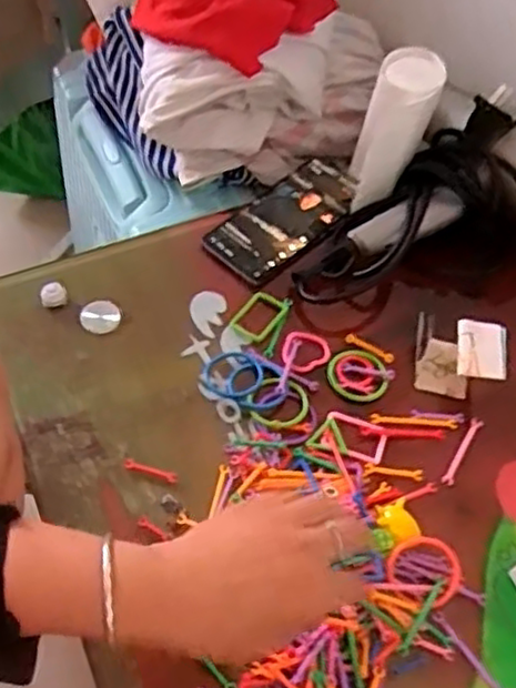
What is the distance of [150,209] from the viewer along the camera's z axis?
0.794 metres

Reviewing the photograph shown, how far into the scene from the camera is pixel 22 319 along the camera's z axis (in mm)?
607

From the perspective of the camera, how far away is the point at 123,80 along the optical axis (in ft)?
2.671

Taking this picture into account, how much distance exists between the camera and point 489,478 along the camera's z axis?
0.585m

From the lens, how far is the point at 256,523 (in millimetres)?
400

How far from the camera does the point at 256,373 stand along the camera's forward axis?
1.982ft

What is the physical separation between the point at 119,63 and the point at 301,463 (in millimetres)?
502

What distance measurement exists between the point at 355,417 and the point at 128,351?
0.191 meters

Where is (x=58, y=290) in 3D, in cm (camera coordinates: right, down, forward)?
(-17.1, -4.6, 61.7)

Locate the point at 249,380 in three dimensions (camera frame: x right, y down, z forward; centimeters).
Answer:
(-1.0, 3.0, 60.3)

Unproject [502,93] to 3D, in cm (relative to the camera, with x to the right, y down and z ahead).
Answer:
(19.6, -20.6, 67.0)

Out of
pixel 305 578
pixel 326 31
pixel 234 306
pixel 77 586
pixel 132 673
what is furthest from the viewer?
pixel 326 31

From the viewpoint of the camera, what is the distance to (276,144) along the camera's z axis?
2.485 feet

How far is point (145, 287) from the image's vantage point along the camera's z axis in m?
0.650

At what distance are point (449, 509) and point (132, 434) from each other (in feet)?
0.781

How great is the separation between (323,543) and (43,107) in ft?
3.791

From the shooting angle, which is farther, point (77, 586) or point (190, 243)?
point (190, 243)

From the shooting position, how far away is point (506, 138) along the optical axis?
0.670 metres

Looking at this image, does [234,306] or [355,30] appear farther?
[355,30]

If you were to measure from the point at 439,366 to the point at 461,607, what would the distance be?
19.3cm

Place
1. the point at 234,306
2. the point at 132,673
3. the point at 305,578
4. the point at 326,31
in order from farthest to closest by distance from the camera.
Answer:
the point at 326,31 → the point at 234,306 → the point at 132,673 → the point at 305,578

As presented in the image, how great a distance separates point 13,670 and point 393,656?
245mm
